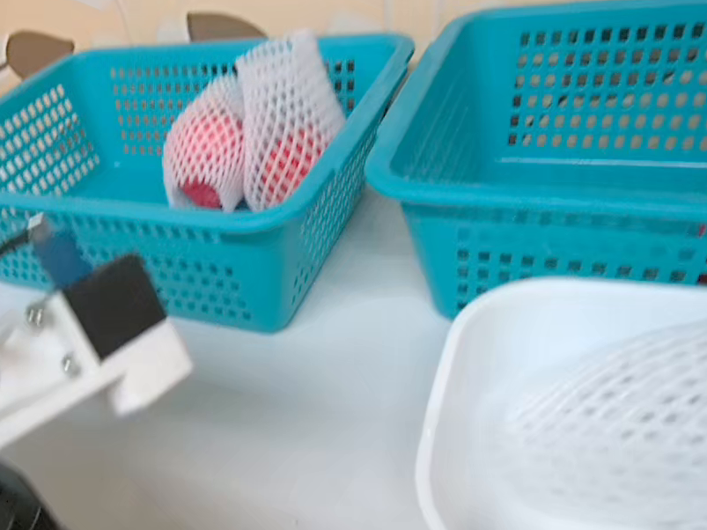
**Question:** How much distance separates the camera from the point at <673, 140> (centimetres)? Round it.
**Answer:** Looking through the camera, the point at <673, 140> is about 50 centimetres away.

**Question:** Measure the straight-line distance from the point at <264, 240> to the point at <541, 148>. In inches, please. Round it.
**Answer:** The distance from the point at <264, 240> to the point at <541, 148> is 11 inches.

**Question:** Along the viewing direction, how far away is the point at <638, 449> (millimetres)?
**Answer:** The camera is separated from the point at <638, 449> by 254 millimetres.

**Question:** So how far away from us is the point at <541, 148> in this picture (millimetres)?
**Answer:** The distance between the lens and the point at <541, 148> is 523 millimetres.

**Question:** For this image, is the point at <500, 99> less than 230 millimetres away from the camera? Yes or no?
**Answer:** No.

